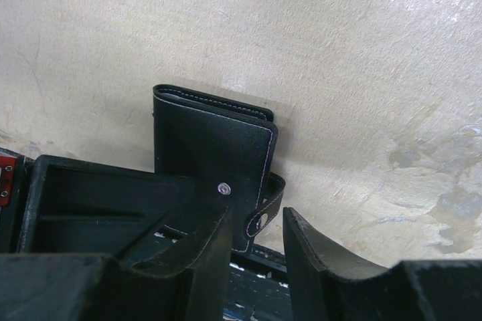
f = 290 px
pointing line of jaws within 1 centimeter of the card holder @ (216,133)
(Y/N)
N
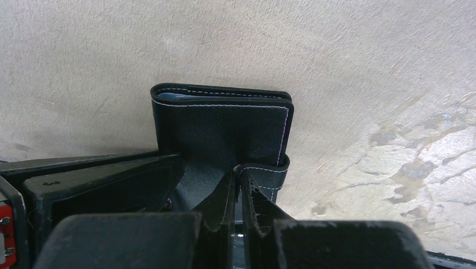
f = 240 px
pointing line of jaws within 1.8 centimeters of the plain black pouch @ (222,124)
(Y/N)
N
